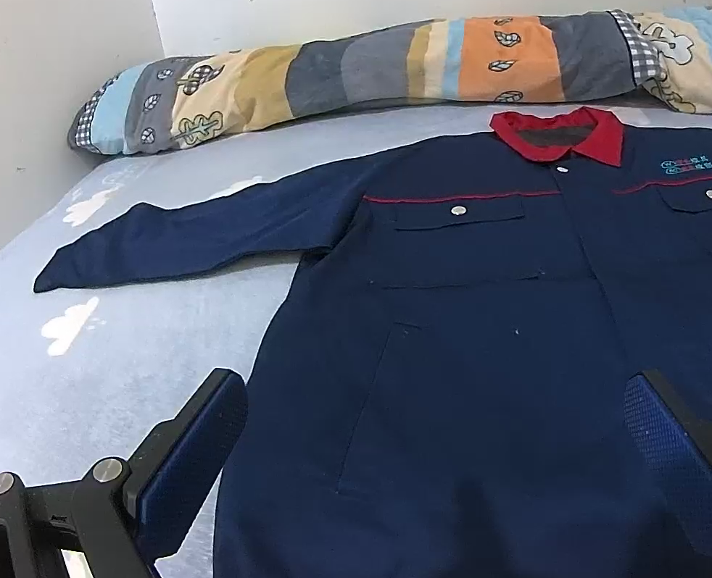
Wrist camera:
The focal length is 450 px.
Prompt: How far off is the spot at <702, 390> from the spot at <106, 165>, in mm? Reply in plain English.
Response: From the spot at <106, 165> to the spot at <702, 390> it is 1171 millimetres.

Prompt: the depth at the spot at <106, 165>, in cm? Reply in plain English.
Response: From the lens, the spot at <106, 165> is about 94.8 centimetres away.

